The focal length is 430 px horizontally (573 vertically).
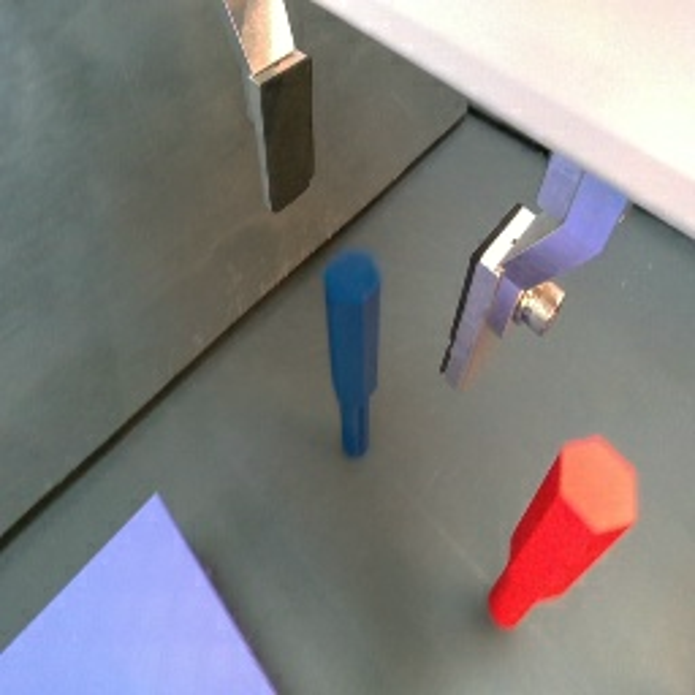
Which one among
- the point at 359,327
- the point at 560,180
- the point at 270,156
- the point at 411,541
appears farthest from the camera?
the point at 411,541

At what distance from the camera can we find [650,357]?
0.862 ft

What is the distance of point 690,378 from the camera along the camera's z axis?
0.834ft

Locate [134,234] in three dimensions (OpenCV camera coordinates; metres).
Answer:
(-0.119, -0.051, 0.246)

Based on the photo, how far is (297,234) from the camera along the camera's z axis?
299mm

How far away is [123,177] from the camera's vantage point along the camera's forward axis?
24.3cm

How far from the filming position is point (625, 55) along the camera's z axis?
60 millimetres

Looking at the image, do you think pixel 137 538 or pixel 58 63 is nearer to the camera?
pixel 137 538

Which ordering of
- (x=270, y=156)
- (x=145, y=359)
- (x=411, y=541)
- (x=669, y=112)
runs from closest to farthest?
1. (x=669, y=112)
2. (x=270, y=156)
3. (x=411, y=541)
4. (x=145, y=359)

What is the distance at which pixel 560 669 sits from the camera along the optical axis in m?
0.19

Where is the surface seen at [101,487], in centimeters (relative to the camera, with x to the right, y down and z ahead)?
(-13.3, 5.8, 23.6)

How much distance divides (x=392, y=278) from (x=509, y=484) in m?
0.13

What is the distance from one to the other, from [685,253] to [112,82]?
0.39 m

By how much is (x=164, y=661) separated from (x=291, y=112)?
0.471 ft

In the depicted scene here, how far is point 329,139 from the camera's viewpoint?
1.024 ft

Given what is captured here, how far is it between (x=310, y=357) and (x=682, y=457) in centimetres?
21.5

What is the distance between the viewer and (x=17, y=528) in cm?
22.7

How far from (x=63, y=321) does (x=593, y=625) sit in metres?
0.29

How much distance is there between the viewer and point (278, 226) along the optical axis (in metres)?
0.29

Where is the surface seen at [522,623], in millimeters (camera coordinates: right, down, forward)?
(85, 95, 196)

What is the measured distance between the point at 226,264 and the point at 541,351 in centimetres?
20.5

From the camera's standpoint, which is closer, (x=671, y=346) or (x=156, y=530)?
(x=156, y=530)

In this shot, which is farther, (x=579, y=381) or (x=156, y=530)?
(x=579, y=381)
